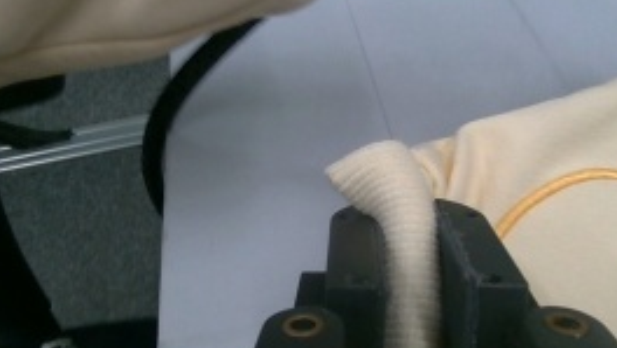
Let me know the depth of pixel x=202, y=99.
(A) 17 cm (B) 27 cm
(B) 27 cm
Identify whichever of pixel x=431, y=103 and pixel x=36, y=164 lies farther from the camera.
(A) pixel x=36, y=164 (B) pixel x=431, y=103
(A) pixel x=36, y=164
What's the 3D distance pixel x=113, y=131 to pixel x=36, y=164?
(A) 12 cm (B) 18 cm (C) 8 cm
(B) 18 cm
